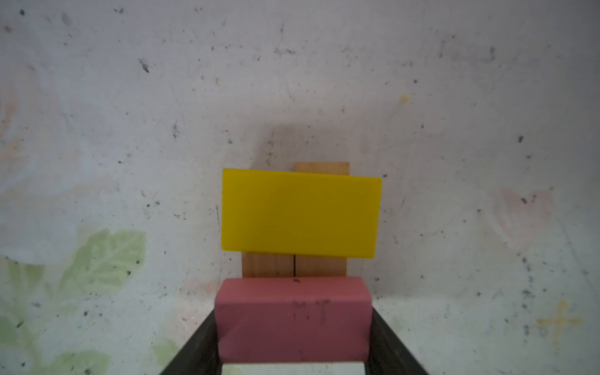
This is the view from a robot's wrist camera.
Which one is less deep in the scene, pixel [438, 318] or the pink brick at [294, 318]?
the pink brick at [294, 318]

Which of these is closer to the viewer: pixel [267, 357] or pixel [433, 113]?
pixel [267, 357]

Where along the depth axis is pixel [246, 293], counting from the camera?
approximately 8.3 centimeters

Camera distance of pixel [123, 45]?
approximately 9.9 centimeters

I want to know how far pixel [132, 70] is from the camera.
approximately 10.0 centimeters

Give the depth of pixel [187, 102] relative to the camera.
approximately 10.2 centimeters

